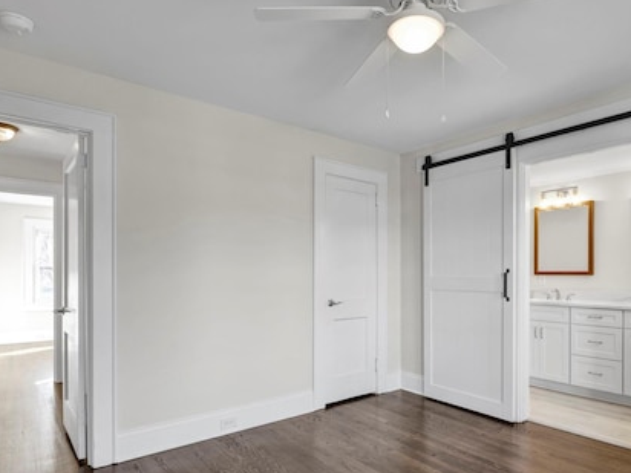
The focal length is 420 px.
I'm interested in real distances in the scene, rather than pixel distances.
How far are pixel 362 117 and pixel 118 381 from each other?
267 centimetres

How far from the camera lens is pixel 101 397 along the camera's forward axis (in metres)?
2.83

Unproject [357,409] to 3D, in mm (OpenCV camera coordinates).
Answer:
(398, 1600, 3757)

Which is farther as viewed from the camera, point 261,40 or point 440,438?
point 440,438

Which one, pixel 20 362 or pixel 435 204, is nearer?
pixel 435 204

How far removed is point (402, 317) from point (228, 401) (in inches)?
80.3

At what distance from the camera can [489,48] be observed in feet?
7.84

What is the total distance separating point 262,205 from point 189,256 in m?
0.74

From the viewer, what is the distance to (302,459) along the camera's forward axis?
2.75m

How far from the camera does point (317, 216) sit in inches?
154

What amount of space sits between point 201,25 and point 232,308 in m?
1.96

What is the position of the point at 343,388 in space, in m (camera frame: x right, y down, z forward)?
(0.29, 1.48, 3.99)

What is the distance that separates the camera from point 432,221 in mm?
4112

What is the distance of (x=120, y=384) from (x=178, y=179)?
4.81ft

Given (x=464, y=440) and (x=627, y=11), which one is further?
(x=464, y=440)

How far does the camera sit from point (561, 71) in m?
2.60

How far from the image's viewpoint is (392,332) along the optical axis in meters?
4.43

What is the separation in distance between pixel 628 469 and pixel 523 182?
2.19 m

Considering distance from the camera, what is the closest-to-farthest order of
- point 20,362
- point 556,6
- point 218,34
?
point 556,6 → point 218,34 → point 20,362

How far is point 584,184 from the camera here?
4731mm

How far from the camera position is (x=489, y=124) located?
361 centimetres

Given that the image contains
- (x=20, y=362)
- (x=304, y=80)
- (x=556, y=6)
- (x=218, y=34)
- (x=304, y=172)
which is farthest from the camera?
(x=20, y=362)

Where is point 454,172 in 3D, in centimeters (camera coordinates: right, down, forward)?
(132, -60, 392)
